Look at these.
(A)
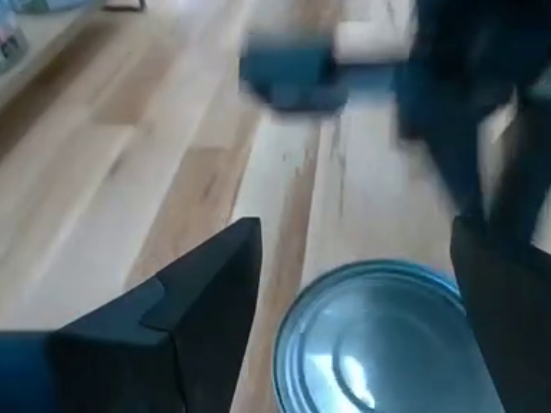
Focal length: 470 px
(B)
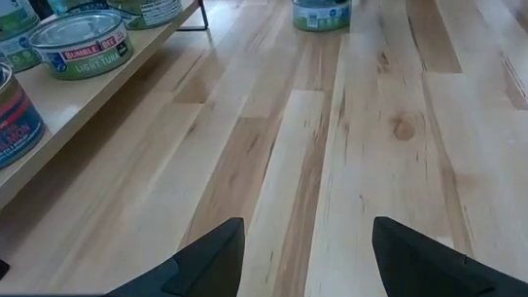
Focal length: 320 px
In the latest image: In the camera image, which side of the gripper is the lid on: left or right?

left

